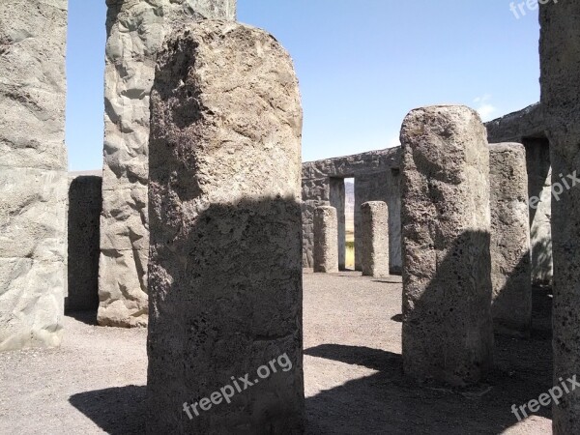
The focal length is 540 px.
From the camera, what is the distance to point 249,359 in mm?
2472

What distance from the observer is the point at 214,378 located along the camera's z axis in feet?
7.89

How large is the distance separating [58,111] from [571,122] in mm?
3902

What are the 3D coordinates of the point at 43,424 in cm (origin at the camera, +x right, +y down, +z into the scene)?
(-125, 106, 271)

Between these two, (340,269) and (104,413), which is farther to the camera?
(340,269)

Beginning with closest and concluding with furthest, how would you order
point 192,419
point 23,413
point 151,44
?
1. point 192,419
2. point 23,413
3. point 151,44

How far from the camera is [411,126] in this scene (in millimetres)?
4331

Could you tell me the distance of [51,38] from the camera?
4374mm

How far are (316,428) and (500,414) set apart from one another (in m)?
1.41

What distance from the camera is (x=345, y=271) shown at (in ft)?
50.7

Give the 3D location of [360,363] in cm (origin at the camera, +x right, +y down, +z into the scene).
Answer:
(60, 126, 472)

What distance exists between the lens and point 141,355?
4406mm

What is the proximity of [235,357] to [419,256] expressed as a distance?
7.33 ft

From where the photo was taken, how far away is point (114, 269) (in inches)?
221

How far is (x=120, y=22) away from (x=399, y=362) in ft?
14.4

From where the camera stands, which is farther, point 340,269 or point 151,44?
point 340,269

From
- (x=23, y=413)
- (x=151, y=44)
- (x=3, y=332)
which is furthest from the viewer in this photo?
(x=151, y=44)

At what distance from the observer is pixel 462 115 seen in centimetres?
421

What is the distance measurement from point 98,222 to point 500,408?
5.09 metres

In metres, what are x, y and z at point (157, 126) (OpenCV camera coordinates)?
(-0.67, -0.46, 2.70)

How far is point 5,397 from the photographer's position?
10.2ft

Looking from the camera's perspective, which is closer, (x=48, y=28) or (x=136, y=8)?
(x=48, y=28)

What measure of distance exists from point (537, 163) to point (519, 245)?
16.6 feet
